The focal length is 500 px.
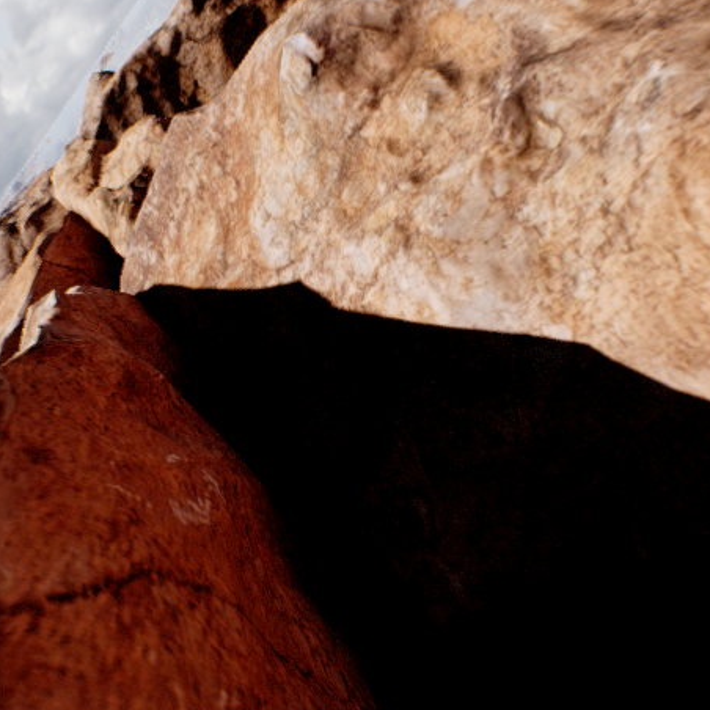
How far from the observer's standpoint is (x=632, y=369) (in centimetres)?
975

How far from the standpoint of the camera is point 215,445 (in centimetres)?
1342

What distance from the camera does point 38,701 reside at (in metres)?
4.18

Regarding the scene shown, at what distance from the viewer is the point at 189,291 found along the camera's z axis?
2133cm

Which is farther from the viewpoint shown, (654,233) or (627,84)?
(627,84)

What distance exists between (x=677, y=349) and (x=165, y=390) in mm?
11878

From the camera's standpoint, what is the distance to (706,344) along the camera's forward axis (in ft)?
29.6

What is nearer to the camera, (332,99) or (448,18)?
(448,18)

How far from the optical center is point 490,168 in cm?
1244

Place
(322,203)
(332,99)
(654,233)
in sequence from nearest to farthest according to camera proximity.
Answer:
(654,233)
(332,99)
(322,203)

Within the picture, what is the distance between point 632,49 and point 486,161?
11.2 ft

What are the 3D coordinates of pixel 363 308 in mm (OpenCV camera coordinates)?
(159, -1355, 14353)

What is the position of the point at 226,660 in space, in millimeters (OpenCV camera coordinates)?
(-1640, 3806, 6322)

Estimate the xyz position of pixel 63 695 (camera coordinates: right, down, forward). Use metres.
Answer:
(-2.62, 3.03, 4.35)

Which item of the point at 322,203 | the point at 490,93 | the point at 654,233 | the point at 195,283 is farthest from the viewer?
the point at 195,283

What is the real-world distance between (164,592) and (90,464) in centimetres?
227

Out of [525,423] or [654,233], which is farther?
[525,423]

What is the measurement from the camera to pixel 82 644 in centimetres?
489

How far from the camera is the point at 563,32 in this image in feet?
41.1

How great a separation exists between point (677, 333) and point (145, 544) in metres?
9.17

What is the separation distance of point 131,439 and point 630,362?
30.0 feet

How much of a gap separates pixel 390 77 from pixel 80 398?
42.3 feet

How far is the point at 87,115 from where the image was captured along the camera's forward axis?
4526 cm
